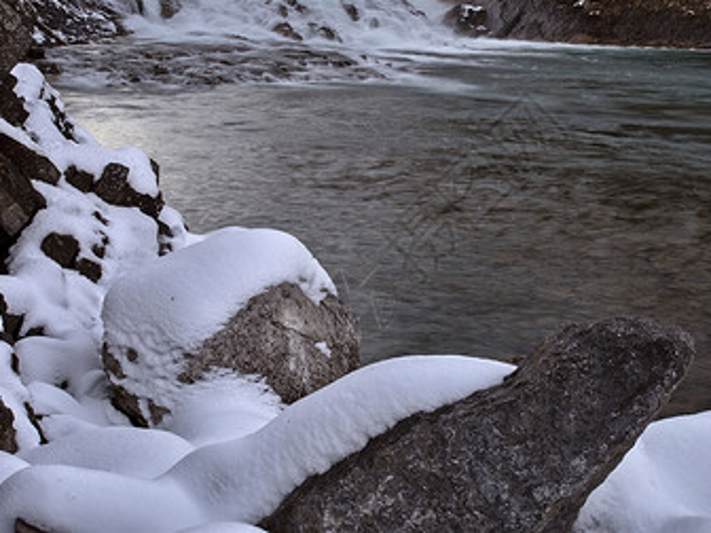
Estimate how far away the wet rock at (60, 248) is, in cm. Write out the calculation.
Edges: (41, 249), (80, 249)
Actual size ~ 19.3 cm
Apparent size = 80 - 41 = 39 px
Focal length ~ 870 px
Depth = focal length * actual size / apparent size = 870 * 19.3 / 39 = 430.5 cm
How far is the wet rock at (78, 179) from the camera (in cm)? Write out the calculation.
Edges: (64, 171), (93, 188)
Actual size ~ 18.7 cm
Apparent size = sqrt((93 - 64)**2 + (188 - 171)**2) = 34 px
Depth = focal length * actual size / apparent size = 870 * 18.7 / 34 = 478.5 cm
